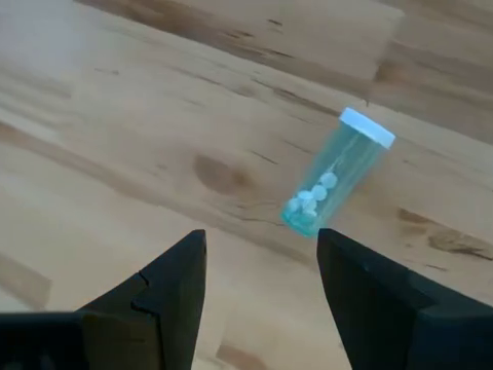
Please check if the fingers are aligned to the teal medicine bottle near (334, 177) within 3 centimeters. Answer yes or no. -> No
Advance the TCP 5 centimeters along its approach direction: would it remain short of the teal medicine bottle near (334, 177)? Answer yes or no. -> Yes
